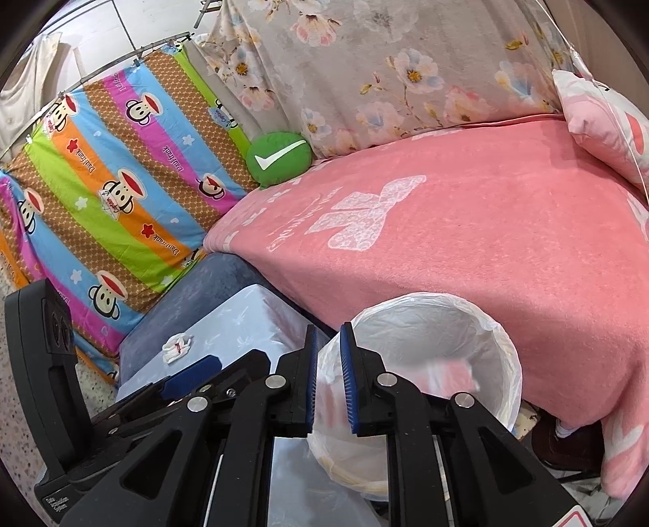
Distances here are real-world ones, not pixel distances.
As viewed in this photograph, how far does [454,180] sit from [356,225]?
228mm

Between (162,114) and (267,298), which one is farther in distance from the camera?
(162,114)

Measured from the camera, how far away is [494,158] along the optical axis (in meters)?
0.423

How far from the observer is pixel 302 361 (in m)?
0.093

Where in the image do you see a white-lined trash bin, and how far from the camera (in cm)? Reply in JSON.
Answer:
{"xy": [506, 352], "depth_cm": 19.7}

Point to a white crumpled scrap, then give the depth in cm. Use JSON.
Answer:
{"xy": [176, 348], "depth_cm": 53.0}

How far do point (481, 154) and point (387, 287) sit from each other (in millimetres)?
415

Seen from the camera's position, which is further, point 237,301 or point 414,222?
point 237,301

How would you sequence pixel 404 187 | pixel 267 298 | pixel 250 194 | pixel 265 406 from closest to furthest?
pixel 265 406 < pixel 404 187 < pixel 267 298 < pixel 250 194

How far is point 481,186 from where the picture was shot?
1.249 ft

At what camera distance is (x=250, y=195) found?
1246 millimetres

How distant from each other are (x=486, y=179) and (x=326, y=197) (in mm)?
456

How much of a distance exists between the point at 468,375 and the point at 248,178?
1328 mm

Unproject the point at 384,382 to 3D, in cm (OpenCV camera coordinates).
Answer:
(2.0, 3.7, 7.7)

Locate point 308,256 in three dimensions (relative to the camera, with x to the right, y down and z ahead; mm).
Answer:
(-36, -33, 500)

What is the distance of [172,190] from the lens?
968mm

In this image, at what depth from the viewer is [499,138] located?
475 mm

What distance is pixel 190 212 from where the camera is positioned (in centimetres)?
105.7

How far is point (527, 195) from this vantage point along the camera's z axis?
298 mm
